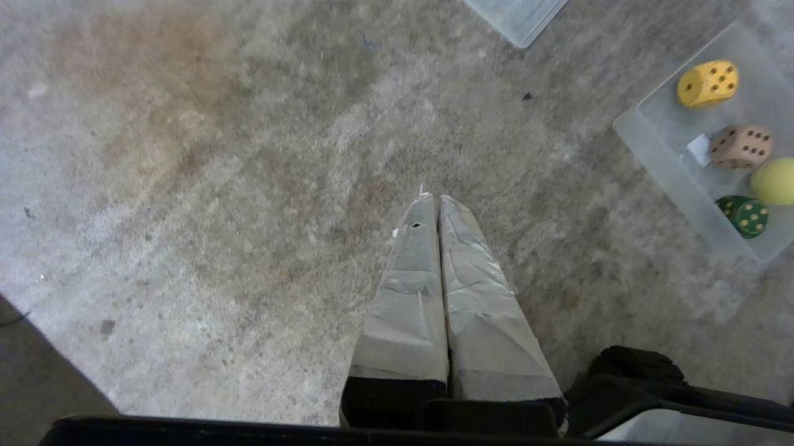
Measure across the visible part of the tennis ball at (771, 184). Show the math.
Physical span ≈ 6.2 cm
Edges: (771, 160), (771, 205)
Span in pixels = 205 - 160 = 45 px
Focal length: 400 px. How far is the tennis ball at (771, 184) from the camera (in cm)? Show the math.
Depth = focal length · physical span / span in pixels = 400 · 6.2 / 45 = 55.1 cm
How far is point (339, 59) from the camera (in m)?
0.572
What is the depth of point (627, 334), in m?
0.589
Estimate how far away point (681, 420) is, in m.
0.329
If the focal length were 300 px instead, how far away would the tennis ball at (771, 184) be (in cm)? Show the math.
Depth = focal length · physical span / span in pixels = 300 · 6.2 / 45 = 41.3 cm
